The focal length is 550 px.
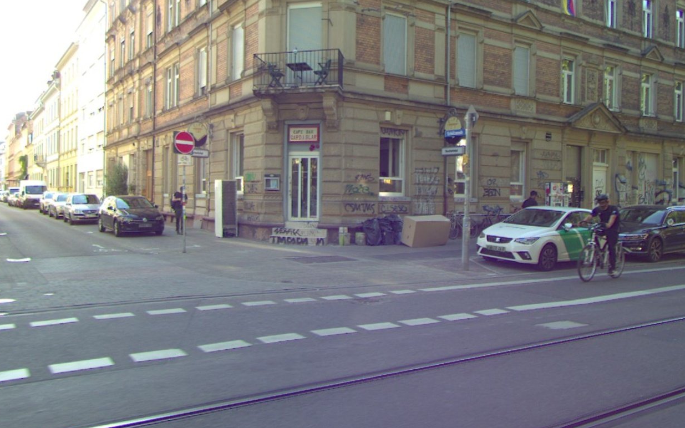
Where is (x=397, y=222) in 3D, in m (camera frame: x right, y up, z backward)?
(1.73, -0.24, -18.11)

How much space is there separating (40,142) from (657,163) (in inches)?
2565

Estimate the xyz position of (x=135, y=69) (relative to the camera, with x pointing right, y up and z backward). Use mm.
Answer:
(-11842, 7955, -29768)

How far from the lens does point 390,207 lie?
747 inches

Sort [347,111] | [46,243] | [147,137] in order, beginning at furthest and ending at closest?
[147,137] → [347,111] → [46,243]

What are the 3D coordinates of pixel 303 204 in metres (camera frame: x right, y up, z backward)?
(-1.31, 0.31, -17.95)

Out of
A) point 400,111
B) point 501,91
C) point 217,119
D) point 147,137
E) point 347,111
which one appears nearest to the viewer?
point 347,111

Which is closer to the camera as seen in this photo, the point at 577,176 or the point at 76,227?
the point at 76,227

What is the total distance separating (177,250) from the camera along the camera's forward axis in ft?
46.3

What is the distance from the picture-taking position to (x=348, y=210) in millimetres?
17797

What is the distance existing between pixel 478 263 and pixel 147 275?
778 cm

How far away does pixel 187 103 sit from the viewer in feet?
77.9

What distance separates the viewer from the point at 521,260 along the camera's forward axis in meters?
14.2

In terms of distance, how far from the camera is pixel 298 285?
9.37 metres

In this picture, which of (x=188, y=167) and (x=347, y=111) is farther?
(x=188, y=167)

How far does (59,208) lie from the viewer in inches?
1155

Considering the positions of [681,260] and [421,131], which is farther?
[421,131]

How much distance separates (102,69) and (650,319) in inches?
1511

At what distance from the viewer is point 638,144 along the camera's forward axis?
2873cm

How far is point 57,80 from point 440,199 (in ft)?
163

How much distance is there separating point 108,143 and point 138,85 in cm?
765

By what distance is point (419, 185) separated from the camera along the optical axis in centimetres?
1960

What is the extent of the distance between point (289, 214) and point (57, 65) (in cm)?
4803
